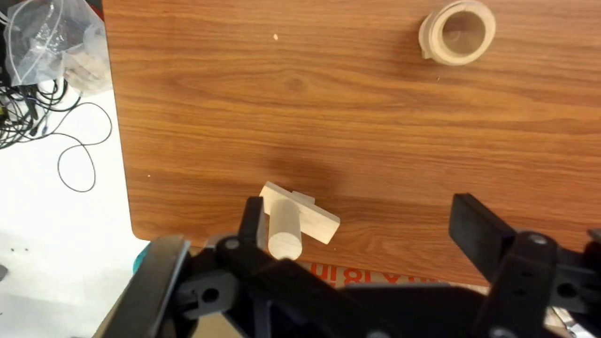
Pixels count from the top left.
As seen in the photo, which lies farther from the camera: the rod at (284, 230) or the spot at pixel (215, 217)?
I'd go with the spot at pixel (215, 217).
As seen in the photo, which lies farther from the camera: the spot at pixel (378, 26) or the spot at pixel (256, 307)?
I'd go with the spot at pixel (378, 26).
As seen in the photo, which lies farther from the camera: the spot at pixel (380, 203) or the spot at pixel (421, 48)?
I'd go with the spot at pixel (380, 203).
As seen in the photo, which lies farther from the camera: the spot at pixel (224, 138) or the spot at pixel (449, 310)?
I'd go with the spot at pixel (224, 138).
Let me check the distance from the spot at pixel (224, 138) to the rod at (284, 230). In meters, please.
Just about 0.145 m.
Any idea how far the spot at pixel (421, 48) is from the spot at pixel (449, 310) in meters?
0.306 m
